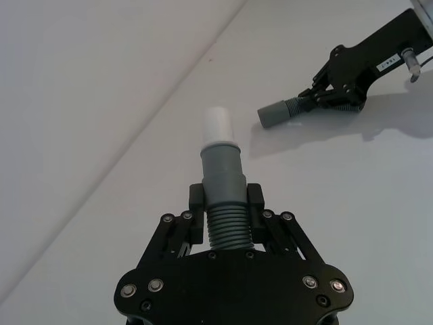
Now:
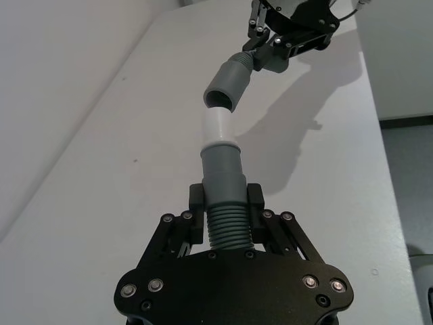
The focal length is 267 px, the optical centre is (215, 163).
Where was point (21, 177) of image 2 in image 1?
[113, 144]
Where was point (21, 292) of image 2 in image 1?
[105, 247]
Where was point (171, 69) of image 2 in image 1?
[260, 54]
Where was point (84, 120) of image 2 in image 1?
[171, 99]
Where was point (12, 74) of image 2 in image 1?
[118, 51]
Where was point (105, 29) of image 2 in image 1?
[200, 10]
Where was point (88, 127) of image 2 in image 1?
[174, 106]
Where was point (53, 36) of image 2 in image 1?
[154, 16]
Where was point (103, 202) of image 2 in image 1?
[180, 180]
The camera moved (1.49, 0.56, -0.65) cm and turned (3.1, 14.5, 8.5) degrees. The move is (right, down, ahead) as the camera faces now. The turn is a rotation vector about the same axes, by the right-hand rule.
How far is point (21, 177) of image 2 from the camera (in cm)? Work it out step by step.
Same point in image 1: (113, 144)
Lens distortion: small
Without the rotation = (113, 144) rotated by (-3.1, -14.5, -8.5) degrees = (25, 180)
Parallax in x = 25 - 21 = 4 px, too small to triangulate
Depth: about 42.9 cm
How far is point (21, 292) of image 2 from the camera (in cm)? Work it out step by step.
Same point in image 1: (105, 247)
Lens distortion: small
Without the rotation = (105, 247) rotated by (-3.1, -14.5, -8.5) degrees = (29, 301)
Parallax in y = 301 - 292 = 9 px, too small to triangulate
Depth: about 28.9 cm
